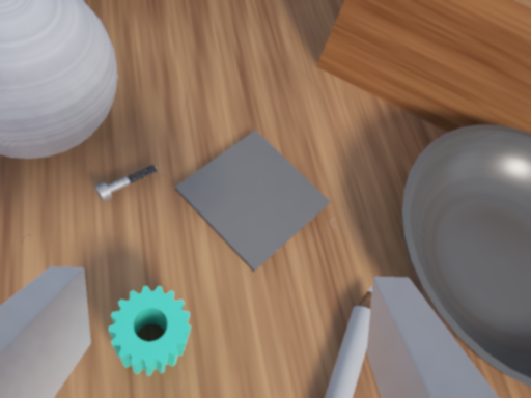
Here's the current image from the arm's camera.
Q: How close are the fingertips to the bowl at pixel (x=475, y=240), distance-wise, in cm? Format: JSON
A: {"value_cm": 14.8}
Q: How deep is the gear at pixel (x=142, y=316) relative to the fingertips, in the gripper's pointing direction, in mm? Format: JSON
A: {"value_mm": 40}
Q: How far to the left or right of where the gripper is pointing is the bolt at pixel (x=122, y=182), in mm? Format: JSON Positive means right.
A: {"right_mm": -51}
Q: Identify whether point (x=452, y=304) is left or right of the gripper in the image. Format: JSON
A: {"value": "right"}
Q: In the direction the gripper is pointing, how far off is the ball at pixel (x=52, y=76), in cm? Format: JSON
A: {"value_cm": 5.1}
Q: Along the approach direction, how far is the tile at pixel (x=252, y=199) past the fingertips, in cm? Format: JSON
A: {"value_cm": 9.4}
